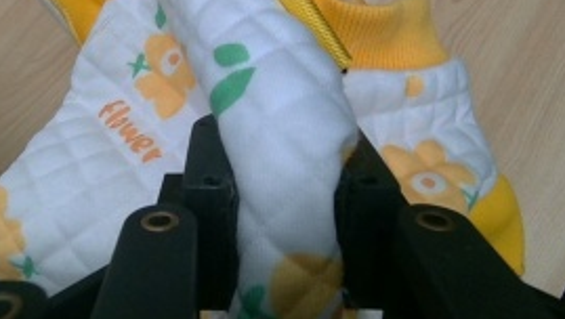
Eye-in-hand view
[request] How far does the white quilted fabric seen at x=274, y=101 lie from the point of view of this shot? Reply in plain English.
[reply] Seen from the camera, the white quilted fabric seen at x=274, y=101 lies at a depth of 3.3 inches.
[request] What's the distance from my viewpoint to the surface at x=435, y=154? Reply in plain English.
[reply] From where the picture was taken, the surface at x=435, y=154 is about 5.4 inches away.
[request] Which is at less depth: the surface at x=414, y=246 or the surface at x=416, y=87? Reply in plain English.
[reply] Out of the surface at x=414, y=246 and the surface at x=416, y=87, closest to the camera is the surface at x=414, y=246.
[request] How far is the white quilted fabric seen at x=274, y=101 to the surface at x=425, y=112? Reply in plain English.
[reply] The distance of the white quilted fabric seen at x=274, y=101 from the surface at x=425, y=112 is about 3.0 inches.
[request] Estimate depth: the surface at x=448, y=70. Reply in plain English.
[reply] Along the camera's viewing axis, the surface at x=448, y=70 is 5.8 inches out.
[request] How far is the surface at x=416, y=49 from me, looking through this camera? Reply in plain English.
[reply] From where the picture was taken, the surface at x=416, y=49 is about 6.0 inches away.
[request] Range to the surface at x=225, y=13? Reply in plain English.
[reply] The image puts the surface at x=225, y=13 at a depth of 3.6 inches.
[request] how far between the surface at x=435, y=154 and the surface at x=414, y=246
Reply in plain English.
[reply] Taking depth into account, the surface at x=435, y=154 and the surface at x=414, y=246 are 2.8 inches apart.
